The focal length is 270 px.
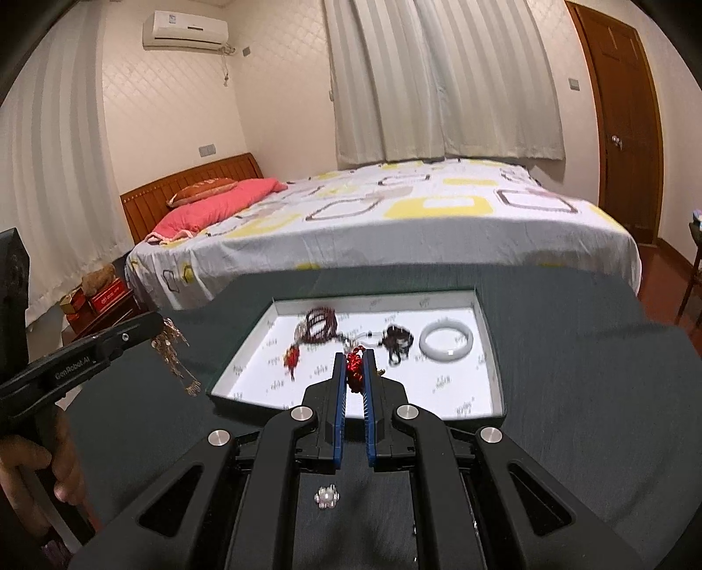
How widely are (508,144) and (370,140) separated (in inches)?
38.63

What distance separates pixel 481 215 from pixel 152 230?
1.70 m

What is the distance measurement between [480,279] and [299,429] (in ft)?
1.51

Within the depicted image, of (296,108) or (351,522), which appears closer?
(351,522)

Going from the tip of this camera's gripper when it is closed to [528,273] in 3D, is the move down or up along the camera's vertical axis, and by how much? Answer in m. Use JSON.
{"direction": "up", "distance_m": 0.075}

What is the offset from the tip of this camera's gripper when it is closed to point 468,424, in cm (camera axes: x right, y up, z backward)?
(9.7, -7.6, -6.9)

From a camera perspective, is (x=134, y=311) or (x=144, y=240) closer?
(x=134, y=311)

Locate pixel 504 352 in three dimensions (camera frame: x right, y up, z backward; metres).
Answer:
(0.186, -0.072, -0.291)

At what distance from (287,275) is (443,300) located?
0.41m

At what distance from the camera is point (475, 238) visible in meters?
0.51

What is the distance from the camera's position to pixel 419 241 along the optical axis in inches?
21.93

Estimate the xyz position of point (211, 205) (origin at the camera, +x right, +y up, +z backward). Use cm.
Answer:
(-76.8, 47.4, -124.3)

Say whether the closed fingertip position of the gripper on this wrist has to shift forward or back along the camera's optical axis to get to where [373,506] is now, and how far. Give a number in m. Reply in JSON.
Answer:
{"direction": "forward", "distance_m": 0.045}

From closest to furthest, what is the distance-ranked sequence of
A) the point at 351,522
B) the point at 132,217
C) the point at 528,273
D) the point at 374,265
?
the point at 351,522 < the point at 528,273 < the point at 374,265 < the point at 132,217

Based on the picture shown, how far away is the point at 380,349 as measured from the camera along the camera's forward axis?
342 millimetres

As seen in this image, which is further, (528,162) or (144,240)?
(528,162)

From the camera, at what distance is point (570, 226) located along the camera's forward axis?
415 millimetres

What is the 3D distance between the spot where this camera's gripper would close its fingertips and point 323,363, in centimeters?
22.1

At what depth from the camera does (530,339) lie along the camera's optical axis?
29.7cm

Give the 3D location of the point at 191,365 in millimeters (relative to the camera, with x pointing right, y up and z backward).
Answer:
(-274, -120, -379)

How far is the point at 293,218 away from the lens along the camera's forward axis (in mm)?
830

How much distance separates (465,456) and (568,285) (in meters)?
0.48

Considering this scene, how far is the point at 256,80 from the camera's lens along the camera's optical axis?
5.524 ft

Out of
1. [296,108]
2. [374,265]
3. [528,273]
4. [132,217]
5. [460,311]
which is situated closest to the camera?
[460,311]

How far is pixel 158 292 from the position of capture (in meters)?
1.02

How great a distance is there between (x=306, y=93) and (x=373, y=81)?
1.898 ft

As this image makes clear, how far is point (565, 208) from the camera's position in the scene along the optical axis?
1.622 feet
